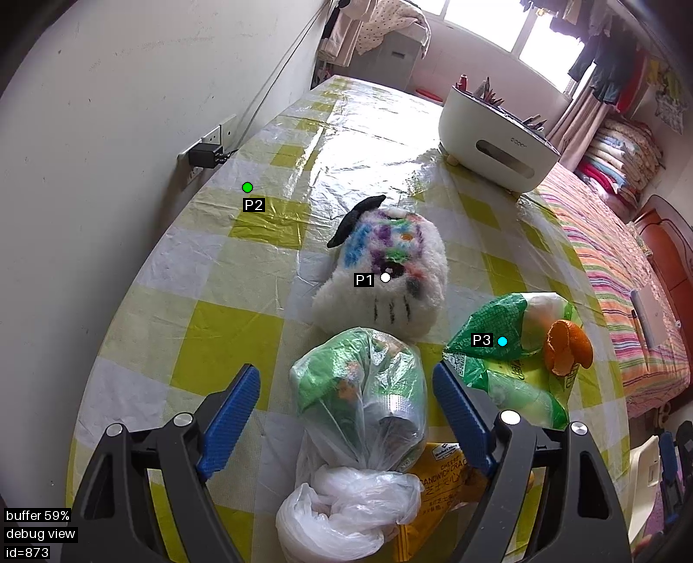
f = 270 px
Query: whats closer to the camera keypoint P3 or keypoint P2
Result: Keypoint P3
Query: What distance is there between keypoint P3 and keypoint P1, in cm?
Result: 10.5cm
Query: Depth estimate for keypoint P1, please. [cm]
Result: 13.1cm
